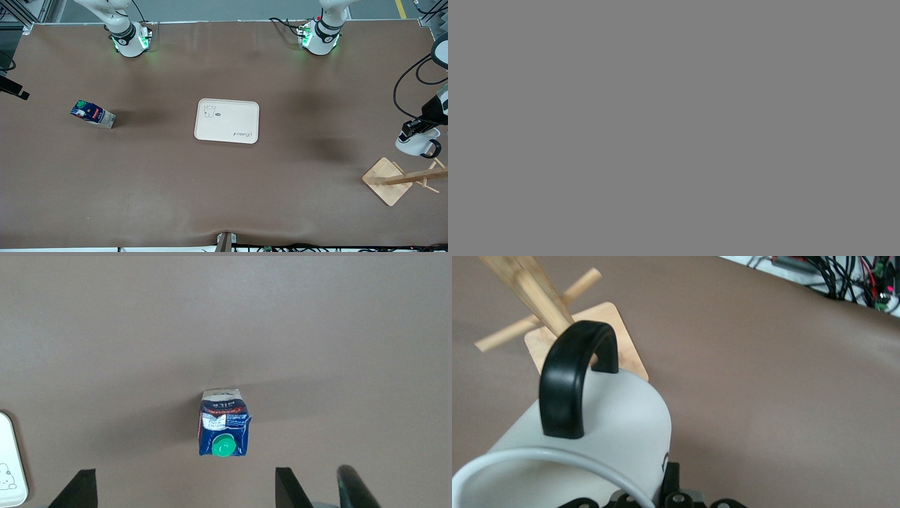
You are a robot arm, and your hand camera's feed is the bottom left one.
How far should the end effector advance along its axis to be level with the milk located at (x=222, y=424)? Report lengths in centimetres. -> around 25.0 centimetres
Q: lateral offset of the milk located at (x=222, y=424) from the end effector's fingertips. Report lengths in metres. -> right 0.037 metres
